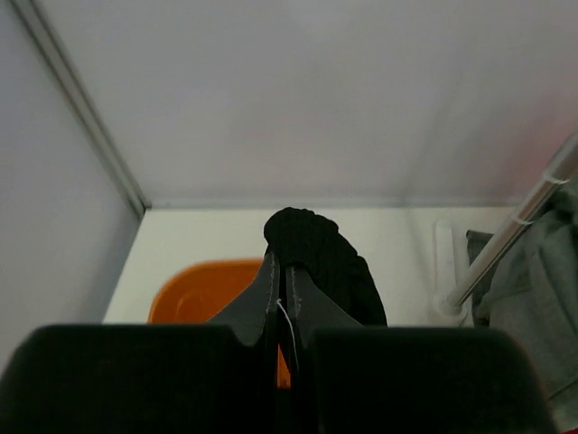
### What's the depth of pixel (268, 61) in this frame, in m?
About 0.519 m from the camera.

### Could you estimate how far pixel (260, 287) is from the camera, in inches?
The camera is 4.1 in from pixel (260, 287).

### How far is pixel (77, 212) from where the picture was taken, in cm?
Roughly 58.7 cm.

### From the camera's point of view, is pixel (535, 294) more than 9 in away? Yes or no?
yes

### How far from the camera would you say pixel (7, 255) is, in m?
Depth: 0.450 m.

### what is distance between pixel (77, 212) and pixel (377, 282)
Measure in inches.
Somewhere around 20.8 in.

